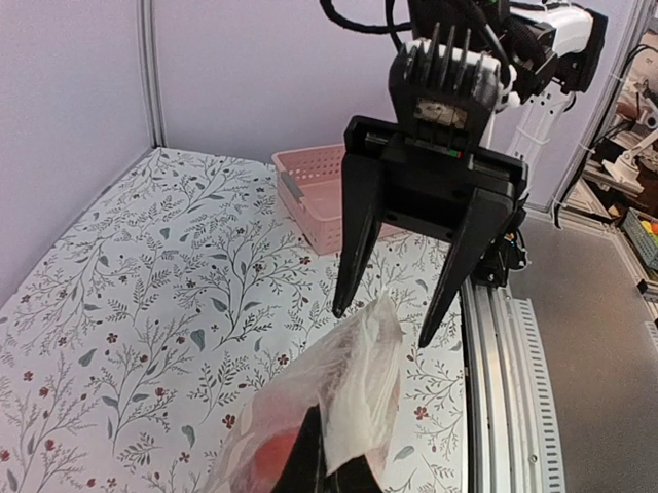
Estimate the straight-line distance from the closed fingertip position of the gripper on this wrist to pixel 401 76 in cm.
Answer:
11.2

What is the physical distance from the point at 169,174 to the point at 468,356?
0.671 m

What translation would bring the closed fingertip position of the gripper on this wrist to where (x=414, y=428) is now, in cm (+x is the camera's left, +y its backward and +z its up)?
(-10.5, -27.4, -17.1)

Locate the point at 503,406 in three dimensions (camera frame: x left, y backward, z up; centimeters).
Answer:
(-23.7, -39.2, -22.0)

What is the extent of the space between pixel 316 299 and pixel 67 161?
526mm

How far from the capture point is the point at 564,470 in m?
0.316

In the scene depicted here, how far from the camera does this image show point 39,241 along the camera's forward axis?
485mm

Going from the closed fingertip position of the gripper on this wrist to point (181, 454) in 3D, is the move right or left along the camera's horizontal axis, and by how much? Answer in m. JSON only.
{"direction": "left", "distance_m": 0.158}

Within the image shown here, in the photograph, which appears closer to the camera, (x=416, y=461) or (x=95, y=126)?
(x=416, y=461)

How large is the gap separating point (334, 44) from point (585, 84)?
0.468 meters

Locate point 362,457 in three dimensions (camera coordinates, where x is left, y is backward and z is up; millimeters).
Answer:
(-8, -67, -47)

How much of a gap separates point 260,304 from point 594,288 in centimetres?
66.1

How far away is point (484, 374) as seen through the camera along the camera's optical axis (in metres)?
0.430

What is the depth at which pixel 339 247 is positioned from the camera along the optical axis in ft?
1.871

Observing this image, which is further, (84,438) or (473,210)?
(84,438)

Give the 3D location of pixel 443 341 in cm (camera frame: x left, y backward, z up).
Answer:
(-16.8, -46.6, -14.2)

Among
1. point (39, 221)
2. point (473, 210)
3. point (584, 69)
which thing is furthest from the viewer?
point (39, 221)

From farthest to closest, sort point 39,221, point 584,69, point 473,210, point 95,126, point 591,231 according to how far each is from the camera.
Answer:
point 591,231 > point 95,126 > point 39,221 > point 584,69 > point 473,210

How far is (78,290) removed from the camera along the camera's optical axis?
1.465ft

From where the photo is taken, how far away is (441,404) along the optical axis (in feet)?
1.291

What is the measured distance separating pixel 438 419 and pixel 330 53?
2.182ft

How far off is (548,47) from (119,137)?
79.1 centimetres

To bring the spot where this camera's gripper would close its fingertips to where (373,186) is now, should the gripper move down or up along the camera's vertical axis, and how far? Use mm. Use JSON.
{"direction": "up", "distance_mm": 78}

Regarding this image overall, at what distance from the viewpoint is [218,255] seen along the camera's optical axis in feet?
1.773

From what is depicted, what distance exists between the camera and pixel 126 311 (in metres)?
0.437

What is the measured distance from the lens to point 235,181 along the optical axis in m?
0.697

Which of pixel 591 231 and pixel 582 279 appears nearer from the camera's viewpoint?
pixel 582 279
